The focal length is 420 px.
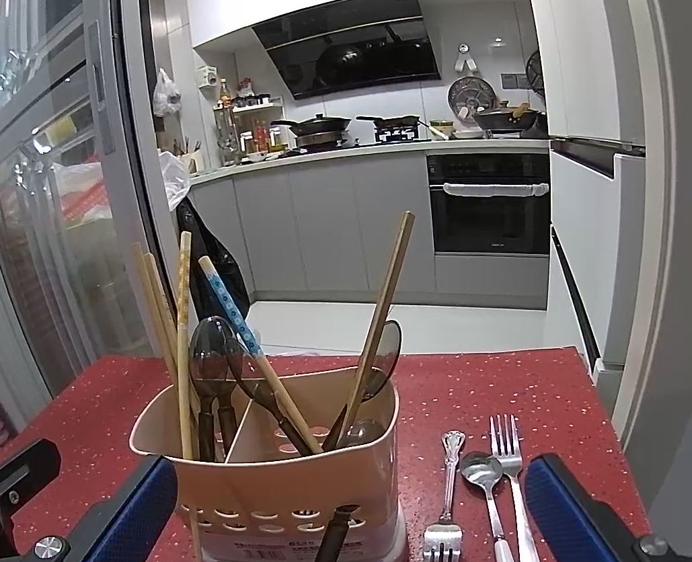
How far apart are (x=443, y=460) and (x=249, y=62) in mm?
2646

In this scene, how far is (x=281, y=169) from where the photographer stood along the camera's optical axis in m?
2.03

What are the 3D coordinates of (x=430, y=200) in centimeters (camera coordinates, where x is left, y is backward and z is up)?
(-37.1, -180.5, 36.5)

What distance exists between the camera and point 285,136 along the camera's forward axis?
94.25 inches

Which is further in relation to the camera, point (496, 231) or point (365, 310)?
point (365, 310)

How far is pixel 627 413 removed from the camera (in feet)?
1.08

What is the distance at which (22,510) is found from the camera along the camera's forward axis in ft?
0.96

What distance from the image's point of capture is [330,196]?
78.02 inches

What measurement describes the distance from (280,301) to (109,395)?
1783mm

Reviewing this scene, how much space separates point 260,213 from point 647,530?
2138mm

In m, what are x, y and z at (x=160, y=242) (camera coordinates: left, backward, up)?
(0.279, -0.582, 0.065)

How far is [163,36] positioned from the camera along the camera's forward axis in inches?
81.21

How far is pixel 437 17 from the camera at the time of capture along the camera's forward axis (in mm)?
1883

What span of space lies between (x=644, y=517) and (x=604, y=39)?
19.16 inches

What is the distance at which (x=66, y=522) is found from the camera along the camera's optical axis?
0.933ft

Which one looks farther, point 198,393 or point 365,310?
point 365,310

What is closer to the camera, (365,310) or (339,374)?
(339,374)

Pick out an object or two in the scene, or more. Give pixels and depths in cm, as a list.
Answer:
- beige two-compartment utensil holder [294,487]: 19.2 cm
- white-handled spoon [495,528]: 24.5 cm
- fork [445,528]: 24.1 cm
